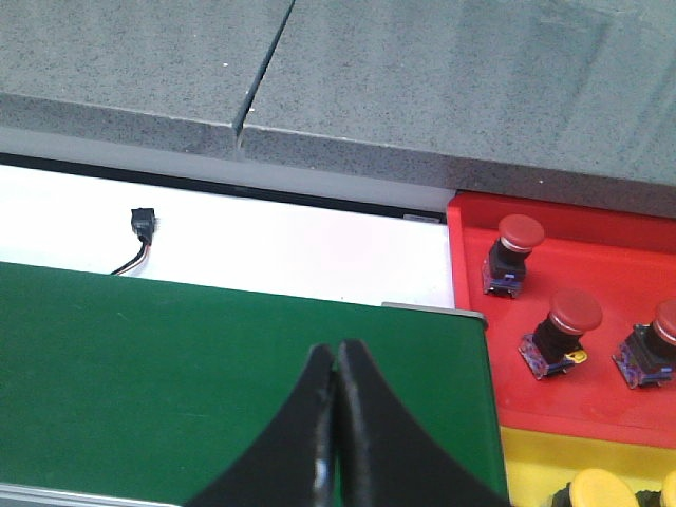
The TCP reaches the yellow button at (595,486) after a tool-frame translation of 0.143 m right, 0.162 m down and 0.132 m forward.
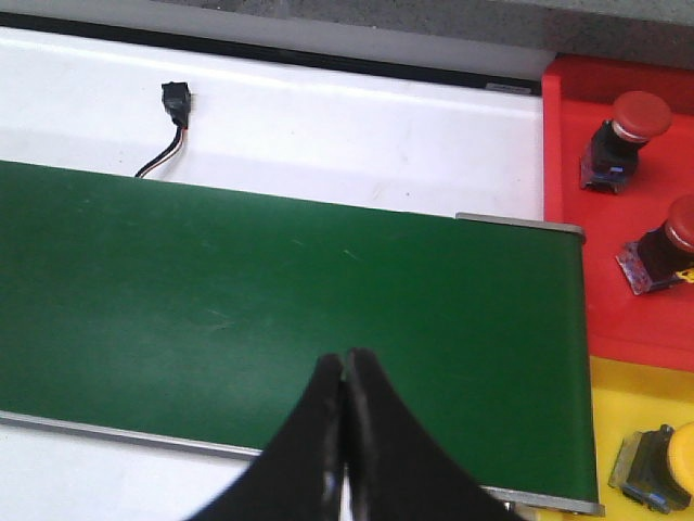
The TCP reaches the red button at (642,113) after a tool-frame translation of 0.193 m right, 0.029 m up and 0.269 m forward.
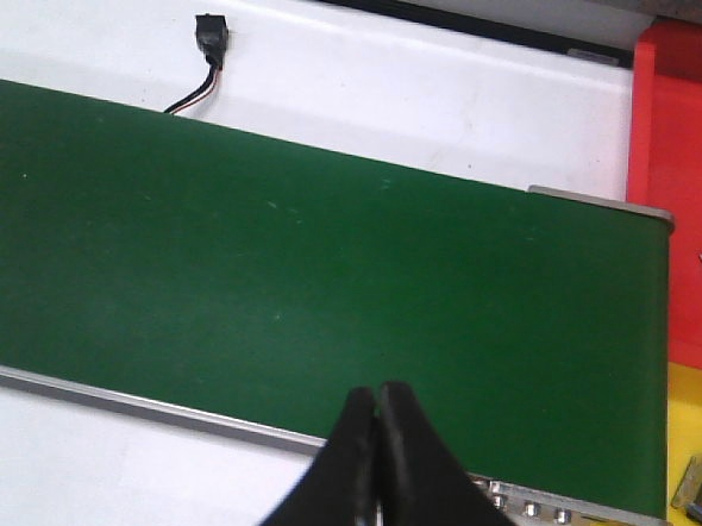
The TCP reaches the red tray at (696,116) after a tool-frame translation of 0.224 m right, 0.027 m up and 0.340 m forward.
